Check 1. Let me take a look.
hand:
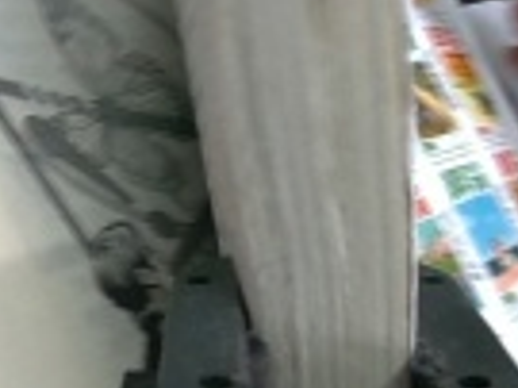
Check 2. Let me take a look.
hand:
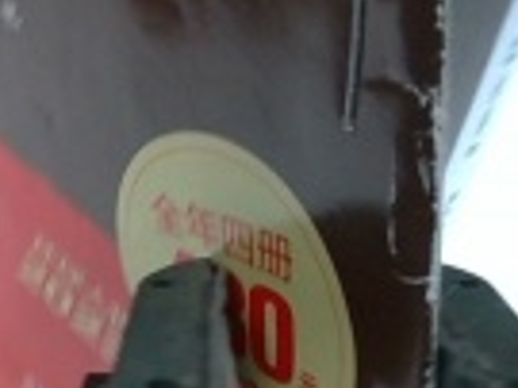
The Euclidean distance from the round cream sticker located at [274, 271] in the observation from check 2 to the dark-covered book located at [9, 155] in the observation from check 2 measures 60 mm.
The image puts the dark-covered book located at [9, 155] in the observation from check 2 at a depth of 136 mm.
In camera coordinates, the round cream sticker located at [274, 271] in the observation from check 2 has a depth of 95 mm.
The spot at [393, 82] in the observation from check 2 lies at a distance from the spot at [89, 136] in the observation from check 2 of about 51 mm.
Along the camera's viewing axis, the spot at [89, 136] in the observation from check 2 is 118 mm out.
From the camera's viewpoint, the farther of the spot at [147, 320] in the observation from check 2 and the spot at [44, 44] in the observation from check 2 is the spot at [44, 44] in the observation from check 2.
